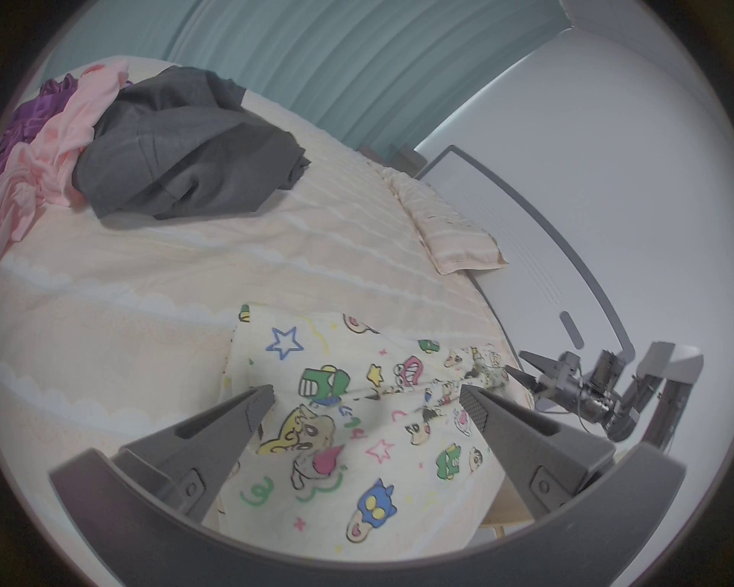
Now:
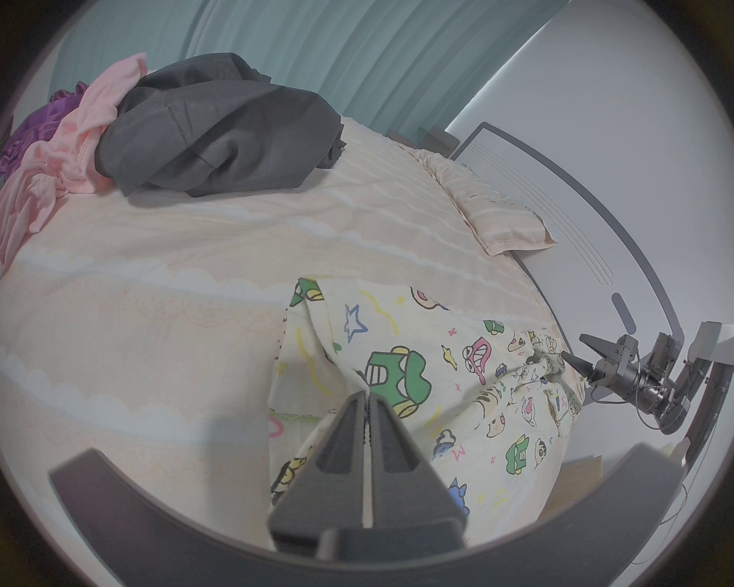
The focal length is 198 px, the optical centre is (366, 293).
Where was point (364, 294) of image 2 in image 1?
[303, 317]
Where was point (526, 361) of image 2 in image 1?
[465, 375]
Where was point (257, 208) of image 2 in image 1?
[215, 234]
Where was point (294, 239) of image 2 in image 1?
[245, 266]
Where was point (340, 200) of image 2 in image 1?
[293, 225]
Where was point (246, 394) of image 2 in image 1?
[200, 400]
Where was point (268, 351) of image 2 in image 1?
[218, 366]
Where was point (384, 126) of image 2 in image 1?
[357, 139]
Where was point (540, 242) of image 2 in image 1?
[493, 262]
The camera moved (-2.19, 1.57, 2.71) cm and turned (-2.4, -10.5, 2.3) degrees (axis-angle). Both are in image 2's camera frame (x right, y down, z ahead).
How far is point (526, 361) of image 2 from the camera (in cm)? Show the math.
In image 1: (465, 375)
Lens distortion: too large to triangulate
Depth by eye: about 24.9 cm
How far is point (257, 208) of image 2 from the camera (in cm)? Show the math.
In image 1: (215, 234)
Lens distortion: too large to triangulate
Depth by eye: about 15.2 cm
